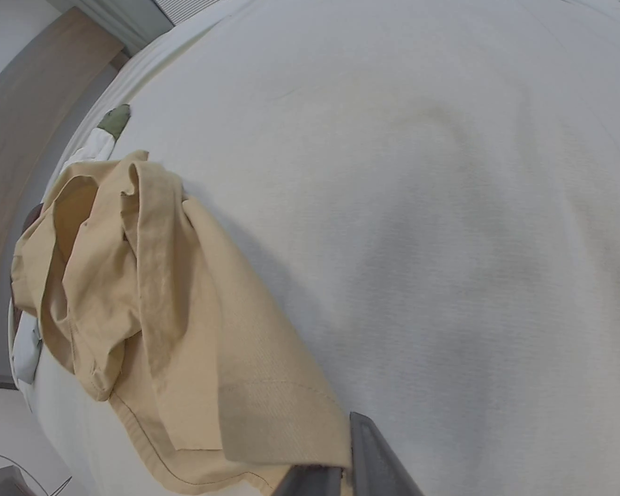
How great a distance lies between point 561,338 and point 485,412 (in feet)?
0.162

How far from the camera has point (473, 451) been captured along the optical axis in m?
0.063

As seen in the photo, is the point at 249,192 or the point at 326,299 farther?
the point at 249,192

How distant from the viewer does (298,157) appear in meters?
0.164

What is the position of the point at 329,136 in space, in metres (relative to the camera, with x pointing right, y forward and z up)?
(0.012, 0.160, 0.076)

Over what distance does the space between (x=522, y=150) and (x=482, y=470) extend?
6.57 inches

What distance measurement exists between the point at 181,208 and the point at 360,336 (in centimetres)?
14.5

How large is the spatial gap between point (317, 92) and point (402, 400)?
8.78 inches

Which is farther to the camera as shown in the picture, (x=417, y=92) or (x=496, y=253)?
(x=417, y=92)

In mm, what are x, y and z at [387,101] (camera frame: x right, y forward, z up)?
(51, 155, 104)

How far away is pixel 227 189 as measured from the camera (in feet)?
0.594

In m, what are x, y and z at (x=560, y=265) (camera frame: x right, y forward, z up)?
(0.116, 0.077, -0.003)

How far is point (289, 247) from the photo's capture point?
0.460ft

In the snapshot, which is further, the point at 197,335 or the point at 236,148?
the point at 236,148

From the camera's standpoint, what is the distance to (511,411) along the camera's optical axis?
6.3cm

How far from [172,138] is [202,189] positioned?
128mm

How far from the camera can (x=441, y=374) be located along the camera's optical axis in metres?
0.083

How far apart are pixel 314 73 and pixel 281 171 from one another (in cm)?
11.8

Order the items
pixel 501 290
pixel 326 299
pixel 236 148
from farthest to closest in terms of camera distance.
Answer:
pixel 236 148
pixel 326 299
pixel 501 290

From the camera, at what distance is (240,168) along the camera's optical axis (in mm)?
184

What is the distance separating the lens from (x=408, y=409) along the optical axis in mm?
83

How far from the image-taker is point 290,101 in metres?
0.197

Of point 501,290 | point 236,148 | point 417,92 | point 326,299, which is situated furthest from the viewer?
point 236,148
